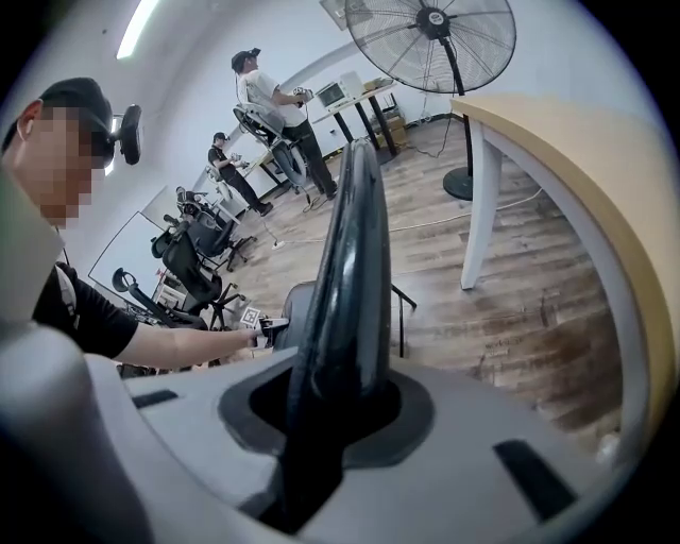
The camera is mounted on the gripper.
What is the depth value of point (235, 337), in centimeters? 51.4
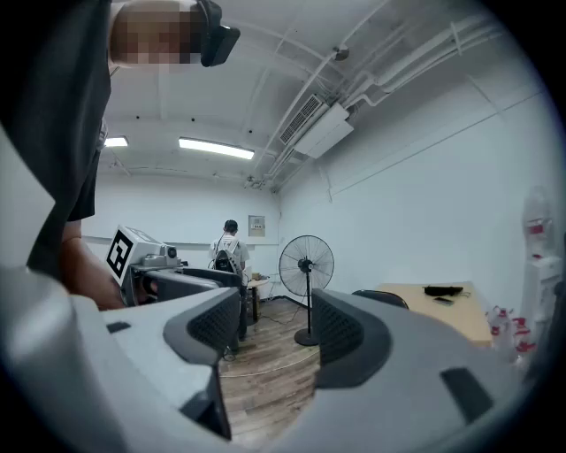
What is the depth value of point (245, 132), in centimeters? 223.1
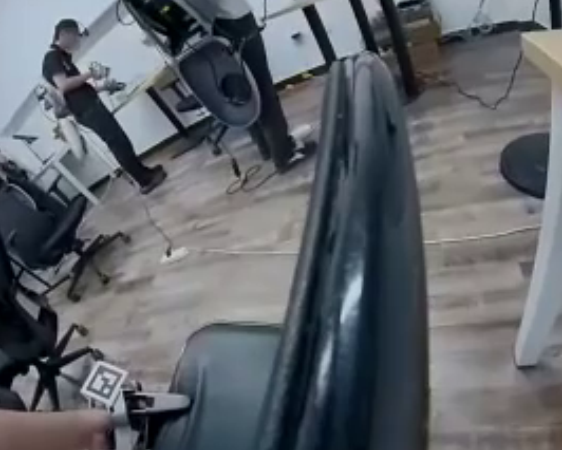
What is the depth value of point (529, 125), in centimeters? 133.8
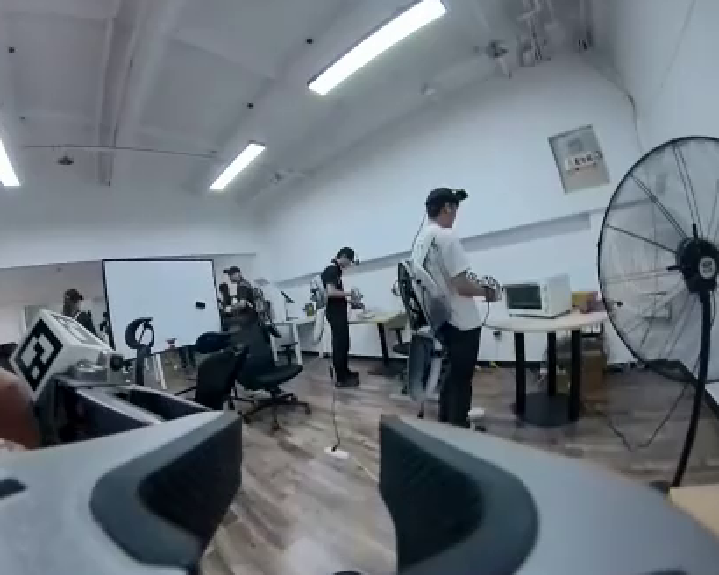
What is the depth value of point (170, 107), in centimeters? 226.8
